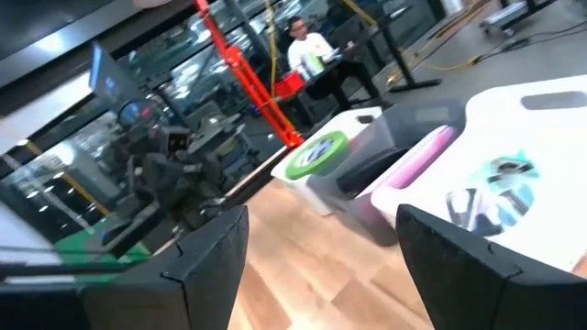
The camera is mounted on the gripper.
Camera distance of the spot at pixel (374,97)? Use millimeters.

3514 millimeters

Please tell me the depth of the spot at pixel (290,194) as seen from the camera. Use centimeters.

63.6 centimeters

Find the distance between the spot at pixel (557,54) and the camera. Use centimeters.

228.8 centimeters

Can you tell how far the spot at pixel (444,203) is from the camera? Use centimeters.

32.0 centimeters

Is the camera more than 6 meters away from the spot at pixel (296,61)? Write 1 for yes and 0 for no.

0

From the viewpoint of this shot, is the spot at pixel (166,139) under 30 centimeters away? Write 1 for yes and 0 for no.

0

